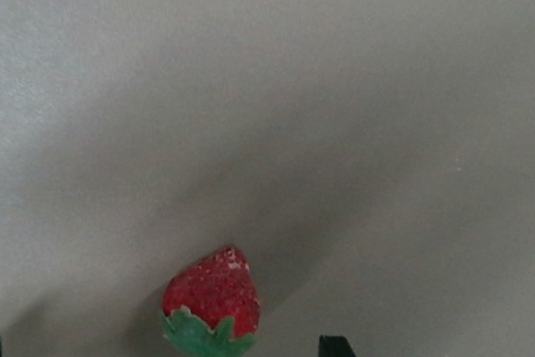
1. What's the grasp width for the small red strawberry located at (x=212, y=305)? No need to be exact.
3 centimeters
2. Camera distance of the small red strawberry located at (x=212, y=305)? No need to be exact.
16 centimeters
